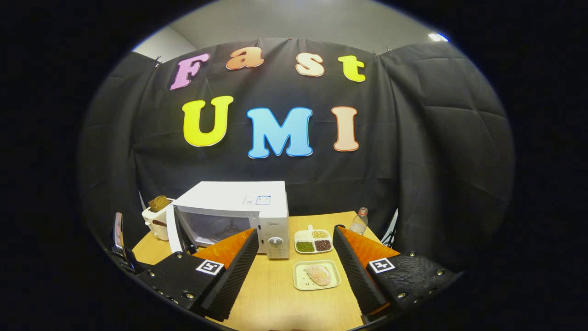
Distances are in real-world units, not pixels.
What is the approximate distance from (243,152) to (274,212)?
0.458m

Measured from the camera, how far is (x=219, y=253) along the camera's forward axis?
8.3 cm

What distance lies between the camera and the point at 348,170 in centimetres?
82.9

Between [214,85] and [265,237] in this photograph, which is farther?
[214,85]

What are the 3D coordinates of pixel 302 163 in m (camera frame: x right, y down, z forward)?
(0.043, -0.028, 0.788)

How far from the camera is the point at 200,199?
42.5 centimetres

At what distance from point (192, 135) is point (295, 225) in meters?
0.778

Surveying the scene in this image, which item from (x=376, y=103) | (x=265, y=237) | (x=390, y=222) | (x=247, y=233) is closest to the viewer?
(x=247, y=233)

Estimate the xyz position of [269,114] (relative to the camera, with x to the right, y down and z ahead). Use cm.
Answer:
(-13.2, -31.5, 70.3)

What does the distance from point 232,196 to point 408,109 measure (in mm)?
984

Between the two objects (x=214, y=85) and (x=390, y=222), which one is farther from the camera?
(x=390, y=222)

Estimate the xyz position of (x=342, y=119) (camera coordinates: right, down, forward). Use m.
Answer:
(0.266, -0.313, 0.757)

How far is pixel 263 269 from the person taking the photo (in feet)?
1.284

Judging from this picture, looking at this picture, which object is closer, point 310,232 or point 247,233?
point 247,233

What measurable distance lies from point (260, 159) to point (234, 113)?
31.6 cm

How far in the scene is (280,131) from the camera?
73.2 centimetres

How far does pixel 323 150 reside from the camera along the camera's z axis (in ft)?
2.581

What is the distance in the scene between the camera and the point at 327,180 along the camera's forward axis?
82.5 centimetres

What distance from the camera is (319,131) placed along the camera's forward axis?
2.496 feet

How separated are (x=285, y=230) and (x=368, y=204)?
0.736 meters

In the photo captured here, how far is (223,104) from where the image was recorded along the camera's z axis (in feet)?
2.112

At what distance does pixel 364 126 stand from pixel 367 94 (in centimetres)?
25.1

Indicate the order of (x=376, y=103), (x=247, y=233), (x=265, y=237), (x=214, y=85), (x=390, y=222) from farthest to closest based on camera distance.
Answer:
(x=390, y=222)
(x=376, y=103)
(x=214, y=85)
(x=265, y=237)
(x=247, y=233)
